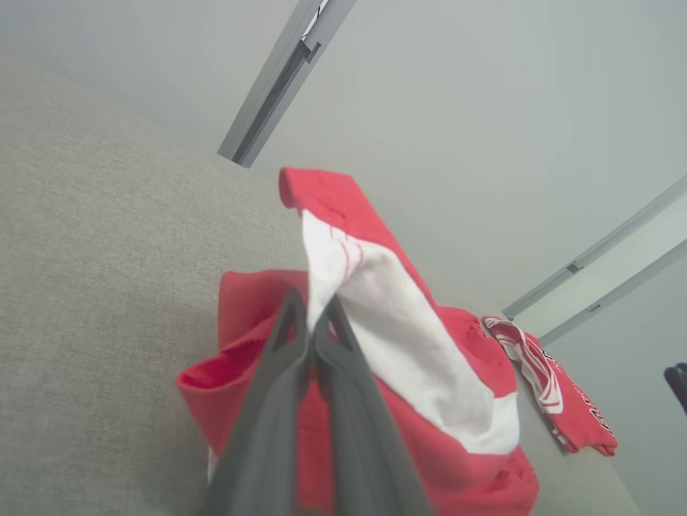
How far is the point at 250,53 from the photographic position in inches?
21.97

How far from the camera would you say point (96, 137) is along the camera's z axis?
25.0 cm

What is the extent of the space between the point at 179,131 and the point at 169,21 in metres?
0.165

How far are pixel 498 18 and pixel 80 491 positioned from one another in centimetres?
78.8

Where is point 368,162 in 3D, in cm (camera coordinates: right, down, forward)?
(5.1, -19.7, 74.4)

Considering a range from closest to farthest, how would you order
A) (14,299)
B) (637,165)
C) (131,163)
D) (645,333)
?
(14,299), (131,163), (637,165), (645,333)

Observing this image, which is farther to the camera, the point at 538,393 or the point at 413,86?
the point at 413,86

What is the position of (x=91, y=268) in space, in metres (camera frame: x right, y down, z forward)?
(-0.129, 0.005, 0.170)

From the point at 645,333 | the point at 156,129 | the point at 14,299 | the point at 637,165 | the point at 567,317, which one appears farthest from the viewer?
the point at 567,317

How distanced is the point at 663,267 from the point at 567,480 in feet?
2.949

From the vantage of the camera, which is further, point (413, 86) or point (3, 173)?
point (413, 86)

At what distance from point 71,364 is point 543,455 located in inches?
16.13

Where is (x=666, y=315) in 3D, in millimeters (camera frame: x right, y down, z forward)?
(859, 154, 959)

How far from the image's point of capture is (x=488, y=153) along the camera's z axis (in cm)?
78.9

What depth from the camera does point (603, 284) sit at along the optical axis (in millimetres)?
1055

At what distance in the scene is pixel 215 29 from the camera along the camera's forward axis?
0.526 metres

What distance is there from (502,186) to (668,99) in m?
0.380

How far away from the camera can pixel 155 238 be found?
212 millimetres

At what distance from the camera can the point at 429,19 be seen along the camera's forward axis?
597 mm

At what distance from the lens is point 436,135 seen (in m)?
0.735

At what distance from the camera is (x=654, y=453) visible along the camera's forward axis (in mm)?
958

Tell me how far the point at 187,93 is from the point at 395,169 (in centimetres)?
42.5
